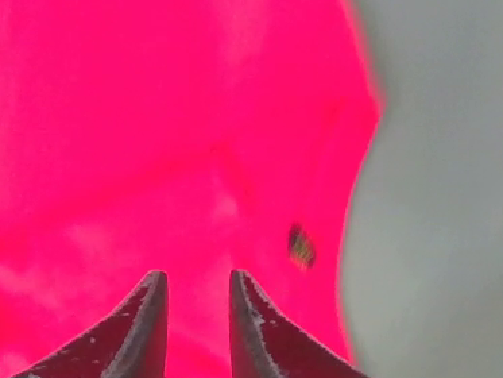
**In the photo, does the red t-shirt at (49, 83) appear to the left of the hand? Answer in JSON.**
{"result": true}

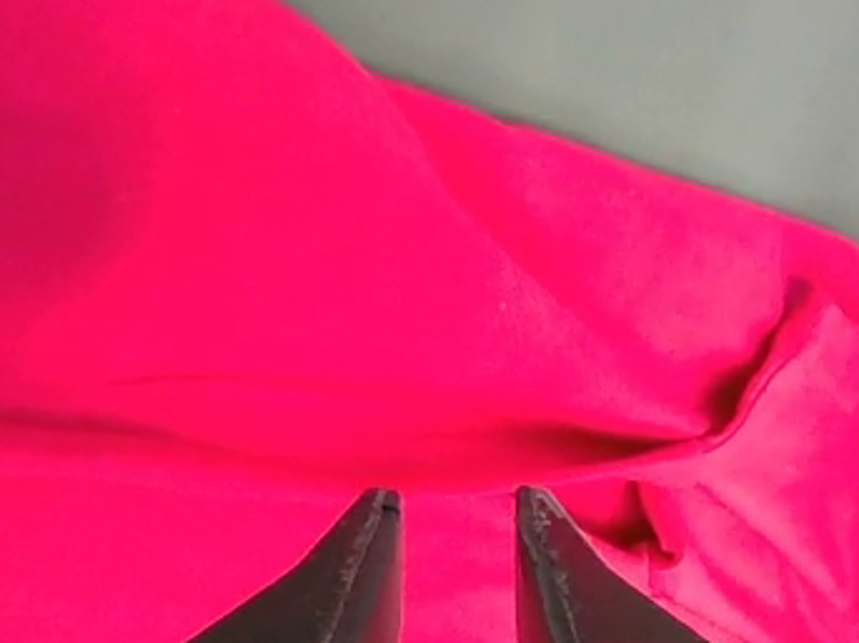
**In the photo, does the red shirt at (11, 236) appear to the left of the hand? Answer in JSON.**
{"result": true}

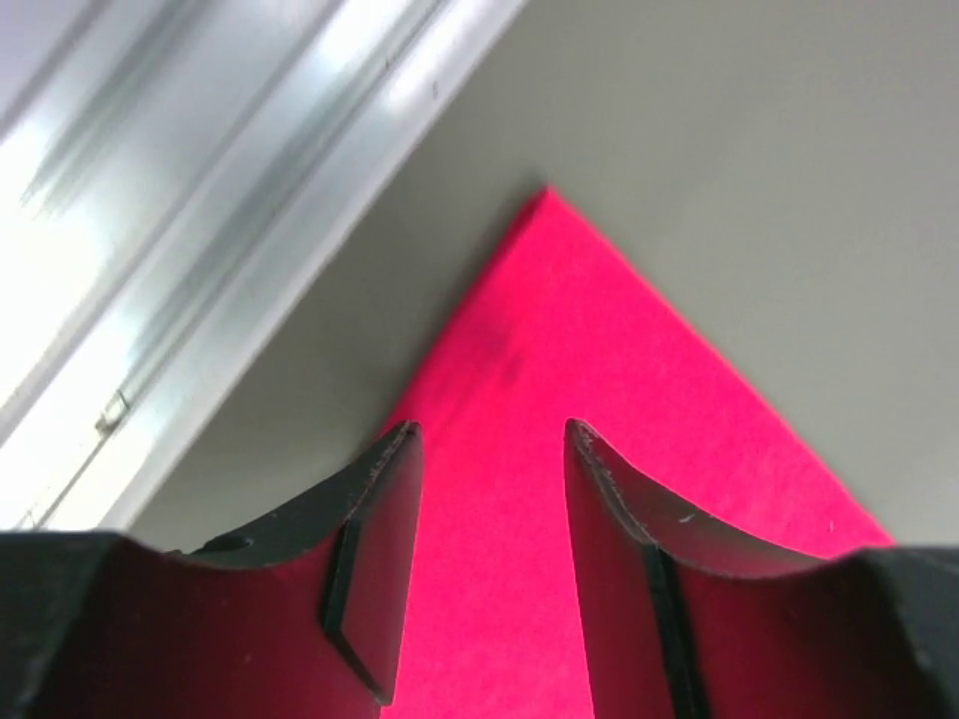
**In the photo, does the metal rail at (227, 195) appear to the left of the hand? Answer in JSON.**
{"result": true}

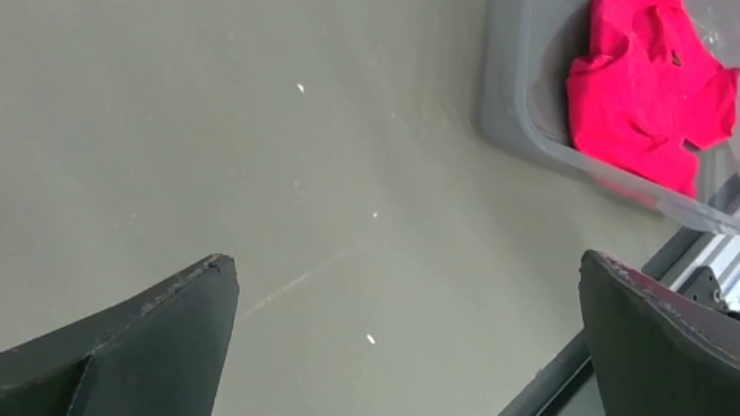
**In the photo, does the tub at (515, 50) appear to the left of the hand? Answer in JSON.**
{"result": false}

